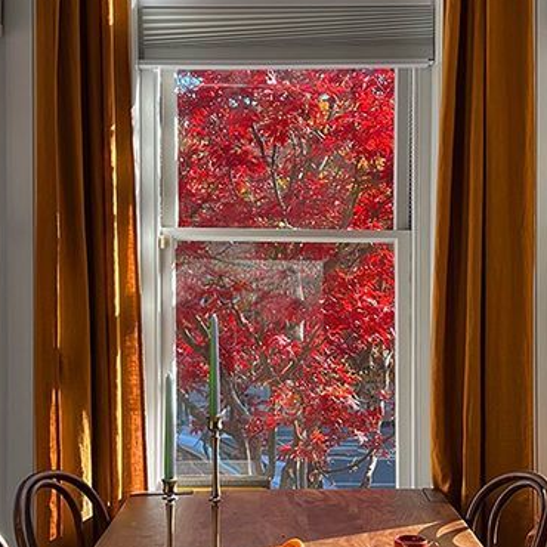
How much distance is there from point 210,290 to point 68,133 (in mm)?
654

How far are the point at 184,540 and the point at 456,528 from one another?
25.9 inches

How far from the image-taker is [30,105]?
2.91 metres

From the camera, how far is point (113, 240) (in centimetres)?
289

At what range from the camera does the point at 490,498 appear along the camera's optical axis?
109 inches

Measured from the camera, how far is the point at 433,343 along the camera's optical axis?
2.86 meters

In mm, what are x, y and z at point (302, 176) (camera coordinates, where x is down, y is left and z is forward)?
(-300, -90, 3172)

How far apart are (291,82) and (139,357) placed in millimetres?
969

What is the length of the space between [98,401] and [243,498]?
496 mm

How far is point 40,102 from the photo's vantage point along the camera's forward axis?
2.80 metres

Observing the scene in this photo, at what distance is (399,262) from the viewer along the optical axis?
124 inches

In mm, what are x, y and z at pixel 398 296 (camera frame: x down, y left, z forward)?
(72, -388, 3147)

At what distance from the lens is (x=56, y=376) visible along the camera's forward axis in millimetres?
2792

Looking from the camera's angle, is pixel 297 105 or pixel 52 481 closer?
pixel 52 481

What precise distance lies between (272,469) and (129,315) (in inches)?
26.8

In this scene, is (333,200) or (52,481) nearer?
(52,481)

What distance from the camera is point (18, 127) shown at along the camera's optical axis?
115 inches

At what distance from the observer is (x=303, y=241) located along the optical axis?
3.16m

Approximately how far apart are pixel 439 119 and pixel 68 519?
1.53m

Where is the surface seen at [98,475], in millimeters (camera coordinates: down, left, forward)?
(574, 498, 2877)
